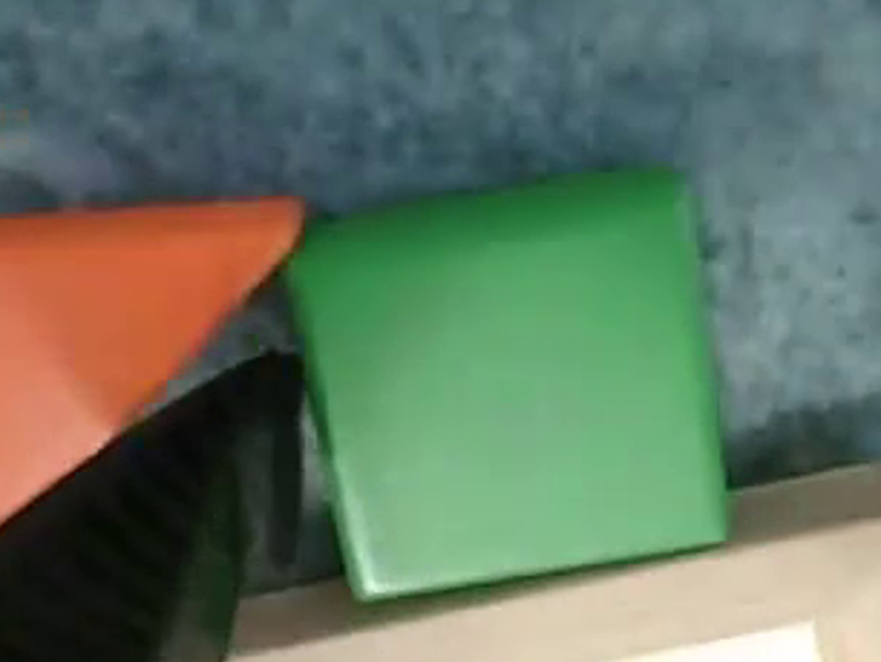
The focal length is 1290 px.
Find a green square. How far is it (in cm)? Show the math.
Pixel: (508, 343)
Edge pixels: (315, 414), (710, 350)
Apparent size = √((710 - 315)² + (414 - 350)²) = 400 px
Actual size ≈ 3.5 cm
Depth = focal length × actual size / apparent size = 1290 × 3.5 / 400 = 11.3 cm
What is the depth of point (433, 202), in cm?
11.4
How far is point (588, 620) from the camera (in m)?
0.12
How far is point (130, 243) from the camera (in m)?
0.11
